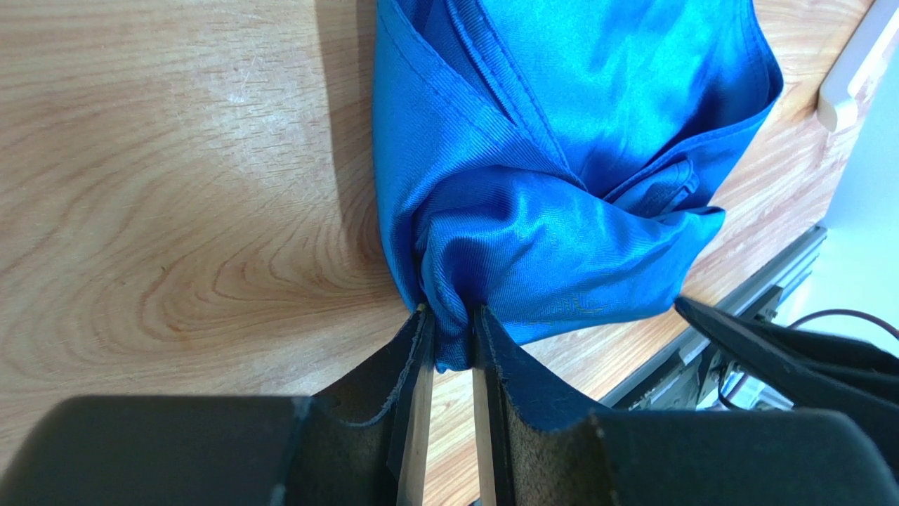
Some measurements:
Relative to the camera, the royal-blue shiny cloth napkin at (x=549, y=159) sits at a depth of 15 cm.
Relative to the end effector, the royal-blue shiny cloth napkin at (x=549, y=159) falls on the right.
